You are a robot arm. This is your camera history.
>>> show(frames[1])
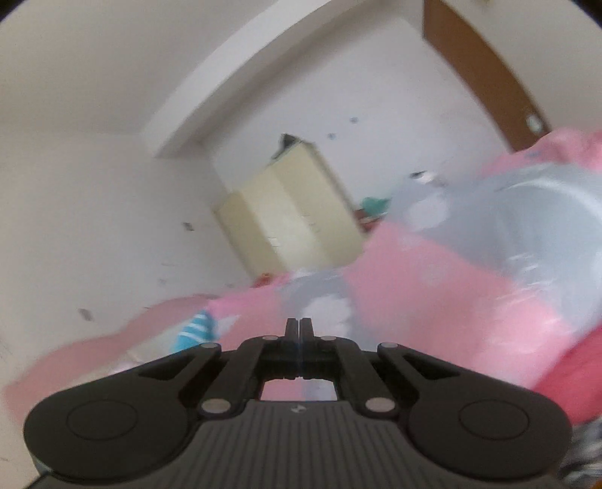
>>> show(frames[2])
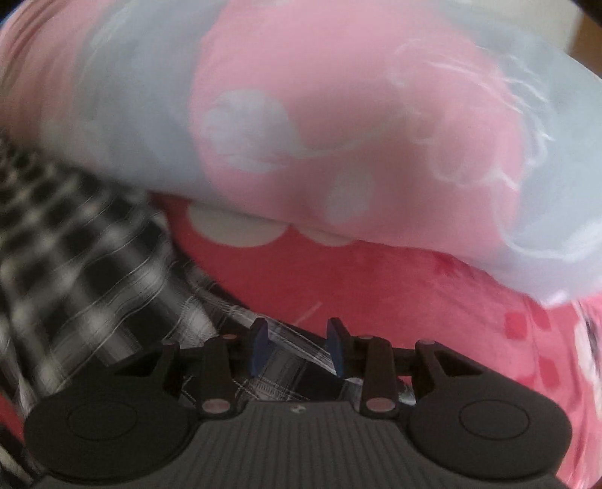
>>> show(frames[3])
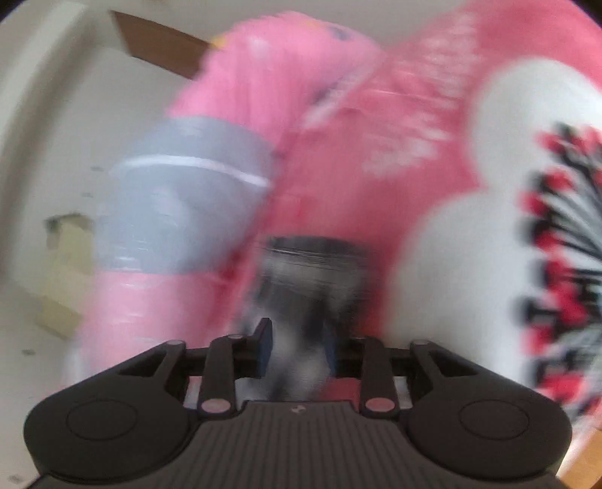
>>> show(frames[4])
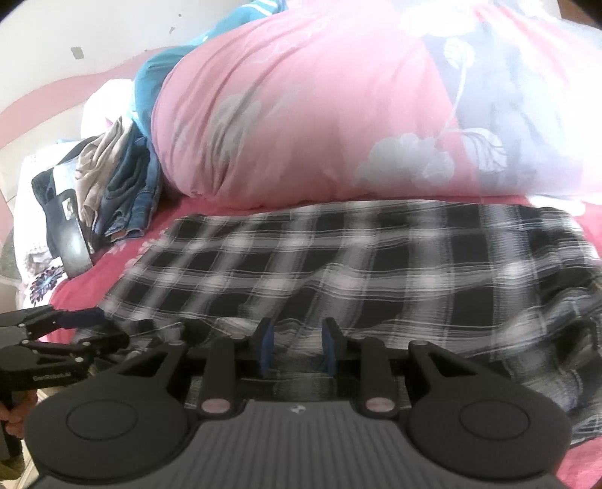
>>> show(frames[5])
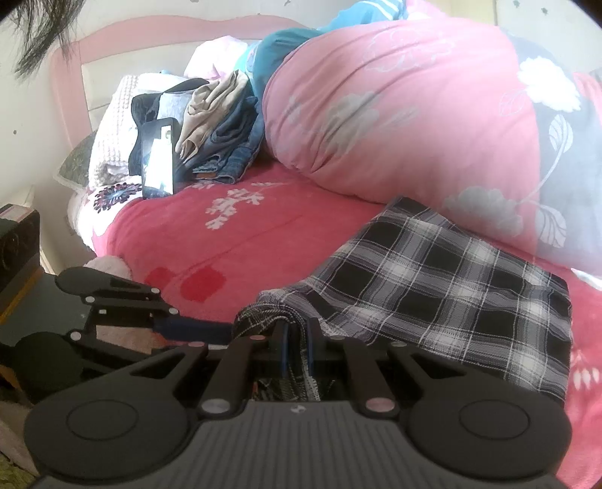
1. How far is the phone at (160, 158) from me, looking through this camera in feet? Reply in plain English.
The picture puts the phone at (160, 158) at a depth of 1.6 feet.
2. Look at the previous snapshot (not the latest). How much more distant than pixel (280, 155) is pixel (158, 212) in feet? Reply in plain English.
From the camera, pixel (158, 212) is more distant than pixel (280, 155) by 0.6 feet.
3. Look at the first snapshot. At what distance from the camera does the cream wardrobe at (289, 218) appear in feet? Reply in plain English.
Measured from the camera, the cream wardrobe at (289, 218) is 7.6 feet away.
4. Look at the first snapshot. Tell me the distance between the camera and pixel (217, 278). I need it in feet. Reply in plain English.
Pixel (217, 278) lies at roughly 7.2 feet from the camera.
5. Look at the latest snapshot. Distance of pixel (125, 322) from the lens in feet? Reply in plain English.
From the lens, pixel (125, 322) is about 0.5 feet away.
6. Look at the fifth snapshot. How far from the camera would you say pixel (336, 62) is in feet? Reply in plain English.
Pixel (336, 62) has a depth from the camera of 1.1 feet.
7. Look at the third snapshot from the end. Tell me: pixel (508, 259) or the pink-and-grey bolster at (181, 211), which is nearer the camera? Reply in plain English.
Of pixel (508, 259) and the pink-and-grey bolster at (181, 211), the lower depth value goes to pixel (508, 259).
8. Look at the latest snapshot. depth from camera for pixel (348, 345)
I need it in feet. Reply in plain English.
The distance from the camera to pixel (348, 345) is 0.3 feet.
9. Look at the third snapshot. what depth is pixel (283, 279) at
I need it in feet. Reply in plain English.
The camera sees pixel (283, 279) at a depth of 0.9 feet.
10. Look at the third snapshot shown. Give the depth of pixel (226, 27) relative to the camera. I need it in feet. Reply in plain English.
The distance between the lens and pixel (226, 27) is 4.0 feet.
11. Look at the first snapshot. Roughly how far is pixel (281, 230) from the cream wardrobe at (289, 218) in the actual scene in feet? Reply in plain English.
distance from pixel (281, 230) to the cream wardrobe at (289, 218) is roughly 0.4 feet
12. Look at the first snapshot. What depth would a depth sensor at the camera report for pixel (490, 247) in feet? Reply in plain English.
From the lens, pixel (490, 247) is about 1.1 feet away.
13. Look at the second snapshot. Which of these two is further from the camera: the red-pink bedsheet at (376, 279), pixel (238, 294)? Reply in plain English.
Given the red-pink bedsheet at (376, 279) and pixel (238, 294), the farther one from the lens is the red-pink bedsheet at (376, 279).
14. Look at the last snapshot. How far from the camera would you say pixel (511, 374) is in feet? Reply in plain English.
Seen from the camera, pixel (511, 374) lies at a depth of 0.4 feet.
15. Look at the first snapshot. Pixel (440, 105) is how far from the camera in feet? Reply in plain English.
From where the picture was taken, pixel (440, 105) is about 6.5 feet away.
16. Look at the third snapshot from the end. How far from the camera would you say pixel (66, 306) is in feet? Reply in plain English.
In camera coordinates, pixel (66, 306) has a depth of 5.9 feet.
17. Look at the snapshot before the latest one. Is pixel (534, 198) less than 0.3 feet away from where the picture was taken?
No.
